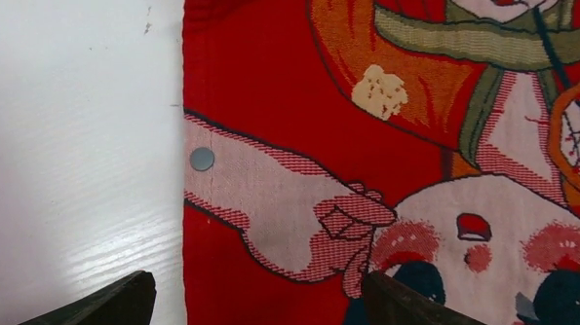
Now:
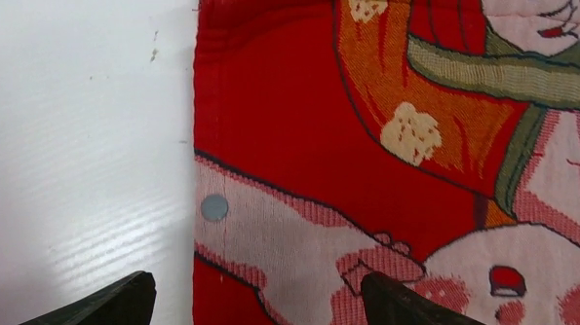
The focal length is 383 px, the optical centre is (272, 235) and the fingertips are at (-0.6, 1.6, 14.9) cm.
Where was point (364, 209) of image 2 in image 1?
[339, 160]
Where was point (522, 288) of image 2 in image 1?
[488, 233]
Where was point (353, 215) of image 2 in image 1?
[328, 165]
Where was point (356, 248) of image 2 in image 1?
[332, 195]
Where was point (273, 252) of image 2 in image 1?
[256, 198]
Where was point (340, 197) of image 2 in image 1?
[317, 148]
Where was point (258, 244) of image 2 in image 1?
[242, 191]
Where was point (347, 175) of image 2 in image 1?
[323, 129]
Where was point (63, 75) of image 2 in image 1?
[66, 46]
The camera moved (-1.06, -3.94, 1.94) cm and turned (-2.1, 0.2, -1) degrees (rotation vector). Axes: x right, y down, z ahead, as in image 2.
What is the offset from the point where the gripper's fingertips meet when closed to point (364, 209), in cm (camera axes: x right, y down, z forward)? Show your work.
Same point in image 1: (339, 160)
Lens distortion: small
With the camera's turn undone = (339, 160) rotated by (2.1, -0.2, 1) degrees = (340, 147)
Parallax in y = 147 - 209 = -62 px
Pixels from centre = 147 - 235 = -88 px
Depth = (focal length * move down - pixels from centre * move ahead) / parallax = (383 * (-3.94) - (-88) * 1.94) / (-62) = (-1509.02 - (-170.72)) / (-62) = -1338.3 / (-62) = 21.6 cm
Right of the camera = (x - centre x) * depth / focal length = (364 - 272) * 21.6 / 383 = 5.2 cm
Down from the camera = (y - centre y) * depth / focal length = (209 - 235) * 21.6 / 383 = -1.5 cm
Offset = (right, down, depth) - fingertips = (5.2, -1.5, 21.6) - (-0.6, 1.6, 14.9) = (5.8, -3.1, 6.7) cm
Between the fingers? no
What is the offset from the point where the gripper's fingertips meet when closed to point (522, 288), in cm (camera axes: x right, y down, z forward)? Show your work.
Same point in image 1: (488, 233)
Lens distortion: small
With the camera's turn undone = (488, 233) rotated by (2.1, -0.2, 1) degrees = (487, 223)
Parallax in y = 223 - 288 = -65 px
Pixels from centre = 223 - 235 = -12 px
Depth = (focal length * move down - pixels from centre * move ahead) / parallax = (383 * (-3.94) - (-12) * 1.94) / (-65) = (-1509.02 - (-23.28)) / (-65) = -1485.74 / (-65) = 22.9 cm
Right of the camera: about 15.2 cm
Down from the camera: about 3.2 cm
Offset = (right, down, depth) - fingertips = (15.2, 3.2, 22.9) - (-0.6, 1.6, 14.9) = (15.8, 1.6, 8.0) cm
Between the fingers? no
